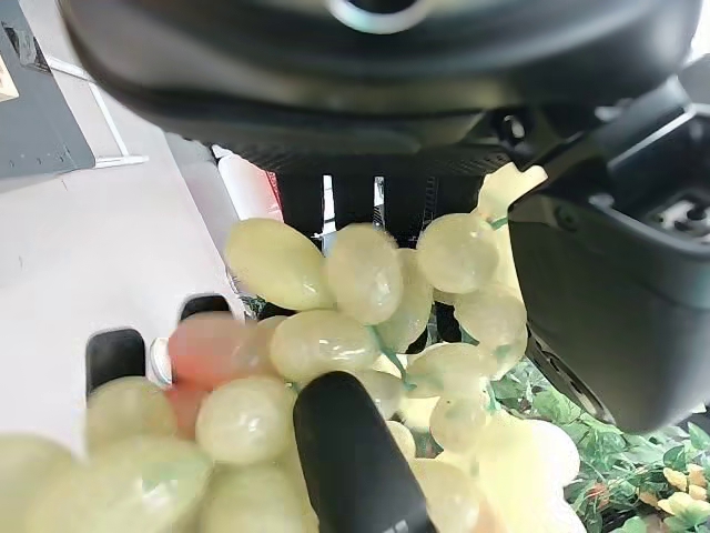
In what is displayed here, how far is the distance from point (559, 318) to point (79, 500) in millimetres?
104

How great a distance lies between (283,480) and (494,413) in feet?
0.212

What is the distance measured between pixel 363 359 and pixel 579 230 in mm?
52

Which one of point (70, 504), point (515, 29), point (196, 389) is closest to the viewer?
point (515, 29)

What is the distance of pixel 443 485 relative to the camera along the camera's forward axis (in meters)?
0.084

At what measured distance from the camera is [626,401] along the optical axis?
0.069 metres

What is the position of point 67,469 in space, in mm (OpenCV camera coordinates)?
(-63, 40, 68)

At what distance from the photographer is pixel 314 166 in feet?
0.237

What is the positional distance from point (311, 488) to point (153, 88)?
7.2 cm

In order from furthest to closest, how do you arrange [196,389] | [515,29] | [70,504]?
[196,389] > [70,504] > [515,29]

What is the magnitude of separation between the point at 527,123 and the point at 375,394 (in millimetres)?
65

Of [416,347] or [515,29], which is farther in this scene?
[416,347]

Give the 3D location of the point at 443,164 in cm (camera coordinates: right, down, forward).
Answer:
(1.5, -2.3, 7.0)

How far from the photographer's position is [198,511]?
0.217ft

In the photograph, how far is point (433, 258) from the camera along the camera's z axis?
0.087m

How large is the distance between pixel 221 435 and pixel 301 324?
0.090 feet

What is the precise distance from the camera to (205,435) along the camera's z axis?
0.229ft

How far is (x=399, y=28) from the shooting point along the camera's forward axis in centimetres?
4.2

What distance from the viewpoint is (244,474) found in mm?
70

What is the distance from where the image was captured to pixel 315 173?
3.11 inches

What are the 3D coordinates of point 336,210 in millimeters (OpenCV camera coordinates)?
(-11, -21, 104)

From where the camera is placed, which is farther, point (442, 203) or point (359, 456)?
point (442, 203)

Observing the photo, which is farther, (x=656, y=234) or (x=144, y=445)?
(x=144, y=445)
